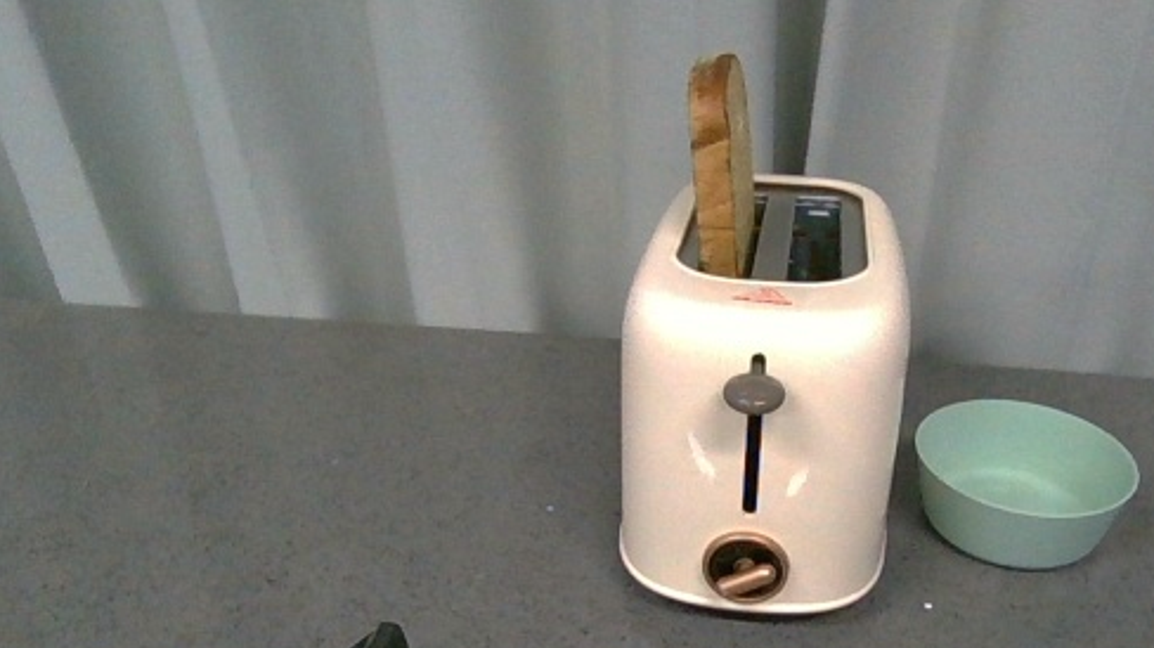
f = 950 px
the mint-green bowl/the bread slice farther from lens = the mint-green bowl
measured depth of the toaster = 0.370 m
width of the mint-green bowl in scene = 0.113 m
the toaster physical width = 0.120 m
